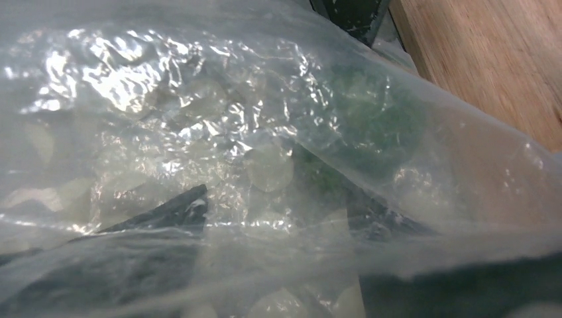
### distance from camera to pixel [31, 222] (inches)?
5.6 in

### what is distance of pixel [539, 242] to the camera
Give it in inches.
7.3 in

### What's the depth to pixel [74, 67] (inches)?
6.5 in

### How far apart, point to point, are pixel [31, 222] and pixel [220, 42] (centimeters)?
14.2 cm

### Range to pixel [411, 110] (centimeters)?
20.1 cm

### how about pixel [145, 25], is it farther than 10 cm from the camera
Yes

